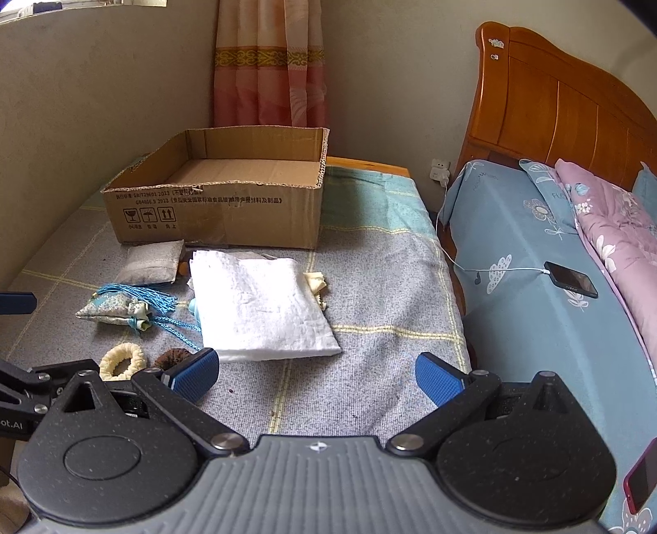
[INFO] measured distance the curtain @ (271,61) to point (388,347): 0.88m
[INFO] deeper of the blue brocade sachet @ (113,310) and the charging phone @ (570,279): the charging phone
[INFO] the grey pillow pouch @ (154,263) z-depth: 0.28m
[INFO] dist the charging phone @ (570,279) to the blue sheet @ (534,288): 0.10m
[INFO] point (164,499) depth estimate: 0.03m
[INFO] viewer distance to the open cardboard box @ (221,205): 0.29m
